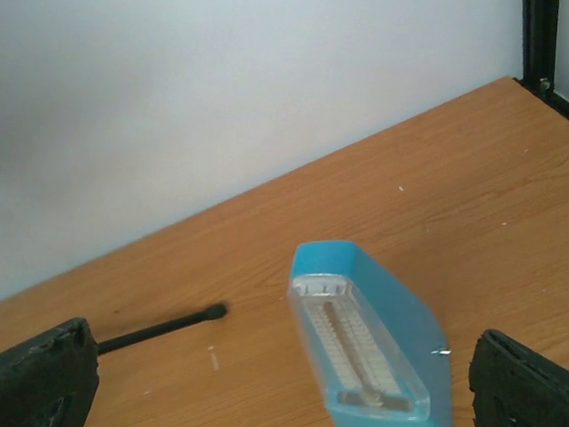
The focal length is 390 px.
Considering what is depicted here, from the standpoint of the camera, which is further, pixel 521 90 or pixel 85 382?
pixel 521 90

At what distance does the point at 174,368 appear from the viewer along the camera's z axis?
0.466m

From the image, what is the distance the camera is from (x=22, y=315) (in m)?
0.677

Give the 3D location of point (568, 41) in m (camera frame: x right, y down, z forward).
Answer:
(0.365, -0.221, 0.495)

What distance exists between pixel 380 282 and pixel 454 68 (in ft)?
1.430

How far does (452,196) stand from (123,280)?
499 mm

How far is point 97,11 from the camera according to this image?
1.463ft

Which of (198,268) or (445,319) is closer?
(445,319)

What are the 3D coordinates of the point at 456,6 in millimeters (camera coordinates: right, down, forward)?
(221, -266, 494)

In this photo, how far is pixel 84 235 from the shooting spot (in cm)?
66.6

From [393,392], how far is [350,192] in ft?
0.999

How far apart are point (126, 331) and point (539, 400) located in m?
0.555

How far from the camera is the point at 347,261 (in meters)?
0.218

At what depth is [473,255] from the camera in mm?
403

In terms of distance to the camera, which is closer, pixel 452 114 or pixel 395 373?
pixel 395 373

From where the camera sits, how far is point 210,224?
0.621m

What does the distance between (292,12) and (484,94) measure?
29.8 cm

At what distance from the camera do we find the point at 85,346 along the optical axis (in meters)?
0.090

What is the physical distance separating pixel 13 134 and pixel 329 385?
0.532 metres

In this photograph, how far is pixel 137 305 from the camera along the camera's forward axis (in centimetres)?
56.7

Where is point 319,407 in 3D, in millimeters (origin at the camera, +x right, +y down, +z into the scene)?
(33, 182, 367)

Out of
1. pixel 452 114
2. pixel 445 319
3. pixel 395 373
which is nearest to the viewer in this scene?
pixel 395 373

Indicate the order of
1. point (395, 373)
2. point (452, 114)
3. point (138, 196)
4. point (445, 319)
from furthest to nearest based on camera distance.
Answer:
point (138, 196)
point (452, 114)
point (445, 319)
point (395, 373)
